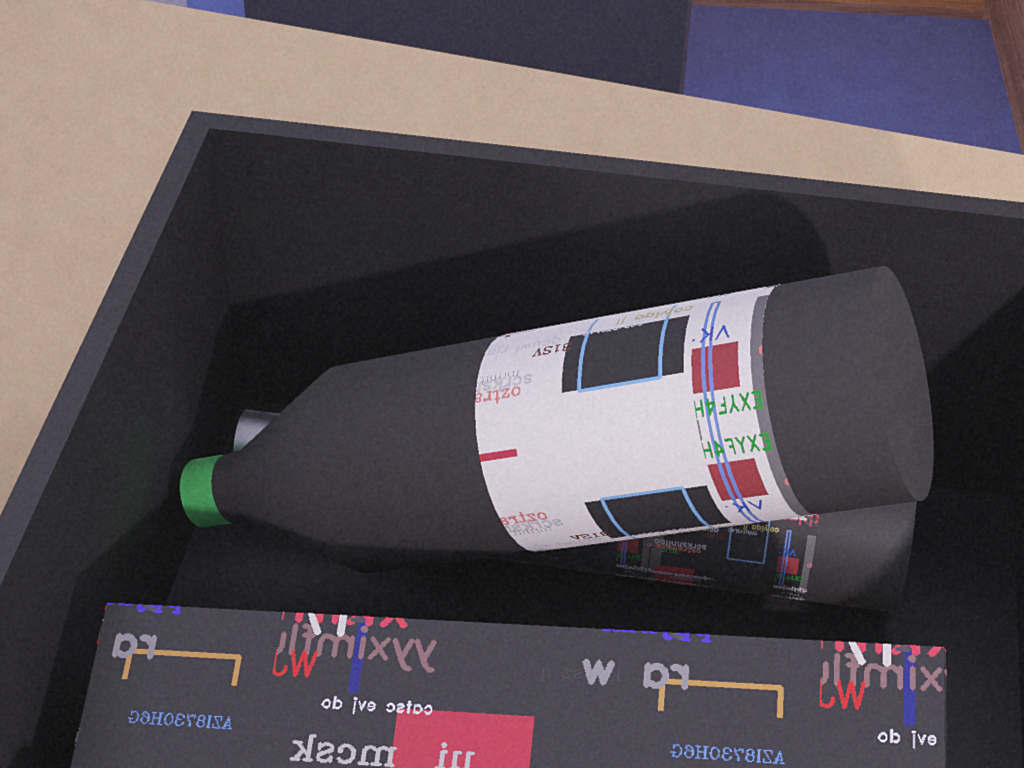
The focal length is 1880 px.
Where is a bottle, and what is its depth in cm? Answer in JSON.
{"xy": [595, 431], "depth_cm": 69.9}
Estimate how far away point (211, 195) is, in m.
0.837
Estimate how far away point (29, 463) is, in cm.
67.7
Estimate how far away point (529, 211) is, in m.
0.824
